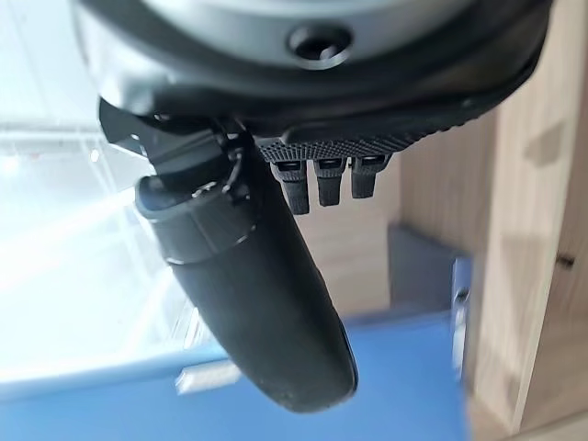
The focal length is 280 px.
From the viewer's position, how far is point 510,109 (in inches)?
13.74

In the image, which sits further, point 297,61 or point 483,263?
point 483,263

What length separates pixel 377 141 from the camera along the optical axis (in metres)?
0.076

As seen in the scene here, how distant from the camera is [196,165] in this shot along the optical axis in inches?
2.25

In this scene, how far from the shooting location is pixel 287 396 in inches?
3.08

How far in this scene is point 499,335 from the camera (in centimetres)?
42.9

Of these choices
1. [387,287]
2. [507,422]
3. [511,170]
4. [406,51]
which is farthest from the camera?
[387,287]

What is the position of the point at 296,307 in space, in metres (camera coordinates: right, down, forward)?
(0.001, 0.019, 0.068)

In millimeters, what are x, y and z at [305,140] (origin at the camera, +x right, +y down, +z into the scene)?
(3, -21, 65)

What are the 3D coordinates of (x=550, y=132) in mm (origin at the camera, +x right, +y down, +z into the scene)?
(290, -109, 308)

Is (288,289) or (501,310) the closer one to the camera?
(288,289)

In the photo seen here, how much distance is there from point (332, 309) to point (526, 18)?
2.82 inches

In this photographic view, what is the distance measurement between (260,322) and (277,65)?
54 millimetres

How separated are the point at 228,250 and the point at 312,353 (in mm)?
37

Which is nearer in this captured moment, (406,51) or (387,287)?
(406,51)

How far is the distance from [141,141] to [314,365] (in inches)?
2.69

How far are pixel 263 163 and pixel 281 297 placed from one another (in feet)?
0.103

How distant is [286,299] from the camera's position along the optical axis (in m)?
0.066

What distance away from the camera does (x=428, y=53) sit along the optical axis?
0.044m

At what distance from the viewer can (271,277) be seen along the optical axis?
6.4cm

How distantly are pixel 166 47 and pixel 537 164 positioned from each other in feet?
1.402

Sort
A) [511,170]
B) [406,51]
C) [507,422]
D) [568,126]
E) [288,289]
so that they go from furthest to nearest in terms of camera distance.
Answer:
[507,422], [511,170], [568,126], [288,289], [406,51]

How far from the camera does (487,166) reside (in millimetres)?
400
